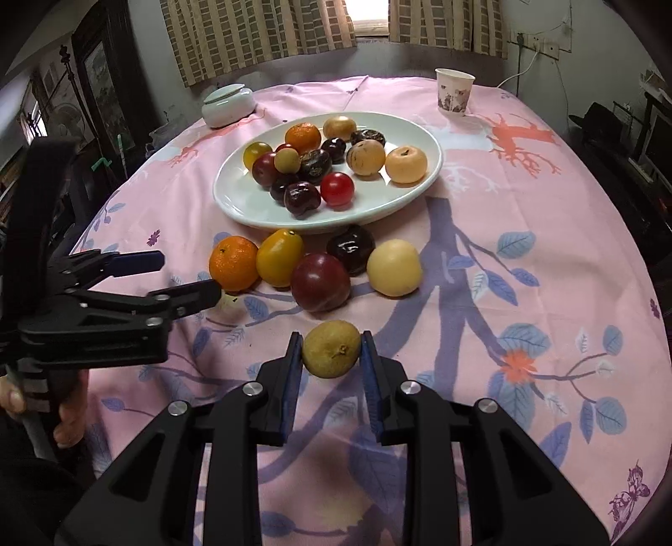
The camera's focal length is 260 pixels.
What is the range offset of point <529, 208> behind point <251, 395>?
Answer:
Approx. 12.7 cm.
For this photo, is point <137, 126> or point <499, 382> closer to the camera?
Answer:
Point <499, 382>.
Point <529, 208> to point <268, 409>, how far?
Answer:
Approx. 27.7 cm.
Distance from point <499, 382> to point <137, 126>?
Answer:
Approx. 194.0 cm.
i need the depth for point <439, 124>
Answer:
Approx. 33.8 cm.
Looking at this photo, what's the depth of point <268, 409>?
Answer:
Approx. 7.1 cm.
